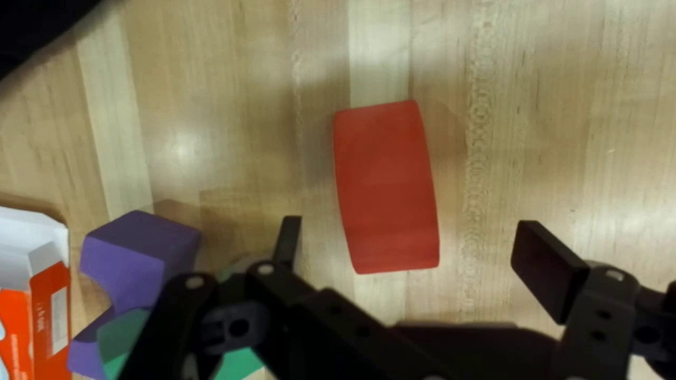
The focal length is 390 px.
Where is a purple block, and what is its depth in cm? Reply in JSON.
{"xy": [139, 249], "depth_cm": 17.0}
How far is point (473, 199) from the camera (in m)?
0.186
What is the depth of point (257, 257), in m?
0.206
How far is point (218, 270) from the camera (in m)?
0.208
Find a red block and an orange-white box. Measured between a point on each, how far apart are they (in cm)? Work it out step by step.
Red block: at (383, 170), depth ~ 14.9 cm
Orange-white box: at (34, 235), depth ~ 21.3 cm
Gap in the image plane ~ 18.8 cm
Depth gap = 21.3 - 14.9 = 6.4 cm
Straight-line distance = sqrt(gap in the image plane**2 + depth gap**2) = sqrt(18.8**2 + 6.4**2) = 19.9 cm
